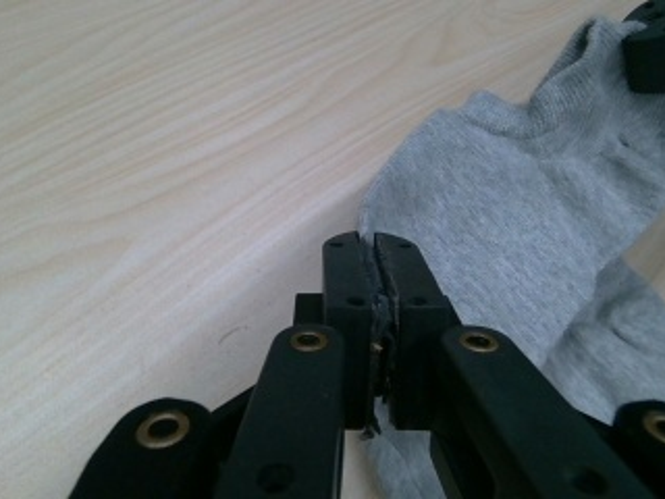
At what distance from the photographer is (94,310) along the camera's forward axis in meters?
0.168

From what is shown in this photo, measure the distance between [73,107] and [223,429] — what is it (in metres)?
0.212

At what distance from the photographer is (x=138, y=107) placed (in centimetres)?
22.4

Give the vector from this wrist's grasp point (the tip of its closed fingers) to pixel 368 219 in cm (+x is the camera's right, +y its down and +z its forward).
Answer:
(0.2, -1.1, 2.2)

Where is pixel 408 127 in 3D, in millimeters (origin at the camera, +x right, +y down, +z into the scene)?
(40, -65, 241)

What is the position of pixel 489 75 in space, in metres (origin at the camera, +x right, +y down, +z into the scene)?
(0.095, -0.105, 0.274)

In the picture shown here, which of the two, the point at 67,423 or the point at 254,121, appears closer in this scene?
the point at 67,423

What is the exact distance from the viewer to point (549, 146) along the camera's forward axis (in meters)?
0.165

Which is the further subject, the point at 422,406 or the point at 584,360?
the point at 584,360

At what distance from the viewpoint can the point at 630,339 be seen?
7.19 inches

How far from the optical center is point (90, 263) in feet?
0.583

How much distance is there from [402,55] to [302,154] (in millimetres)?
105

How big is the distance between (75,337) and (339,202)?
0.120m

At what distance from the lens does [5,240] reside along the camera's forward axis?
0.178 metres

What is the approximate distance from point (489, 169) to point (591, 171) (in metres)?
0.039

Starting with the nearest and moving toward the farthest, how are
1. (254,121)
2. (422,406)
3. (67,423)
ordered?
(422,406), (67,423), (254,121)

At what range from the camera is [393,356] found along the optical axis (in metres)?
0.082

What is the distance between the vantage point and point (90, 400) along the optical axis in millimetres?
152

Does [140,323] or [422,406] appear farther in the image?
[140,323]

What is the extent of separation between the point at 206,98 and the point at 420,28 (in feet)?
0.491

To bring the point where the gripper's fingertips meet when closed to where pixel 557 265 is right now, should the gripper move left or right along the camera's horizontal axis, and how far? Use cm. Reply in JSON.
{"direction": "right", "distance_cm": 6.4}

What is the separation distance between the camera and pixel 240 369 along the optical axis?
16.4 centimetres

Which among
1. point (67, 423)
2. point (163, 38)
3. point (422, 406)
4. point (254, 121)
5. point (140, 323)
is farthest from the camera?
point (163, 38)

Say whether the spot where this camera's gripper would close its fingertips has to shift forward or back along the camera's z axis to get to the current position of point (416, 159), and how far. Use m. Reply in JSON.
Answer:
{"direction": "forward", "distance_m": 0.040}

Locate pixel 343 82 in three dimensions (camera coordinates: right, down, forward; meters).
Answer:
(0.006, -0.094, 0.254)

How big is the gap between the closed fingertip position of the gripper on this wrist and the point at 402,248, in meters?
0.011

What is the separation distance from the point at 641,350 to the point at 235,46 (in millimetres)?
250
